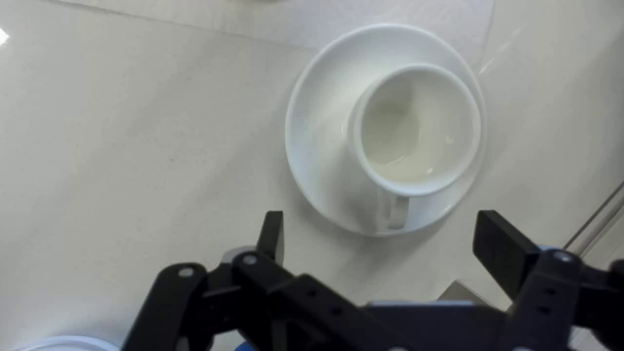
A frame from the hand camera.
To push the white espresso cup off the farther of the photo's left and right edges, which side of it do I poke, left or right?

Right

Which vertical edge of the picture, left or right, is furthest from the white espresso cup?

Left

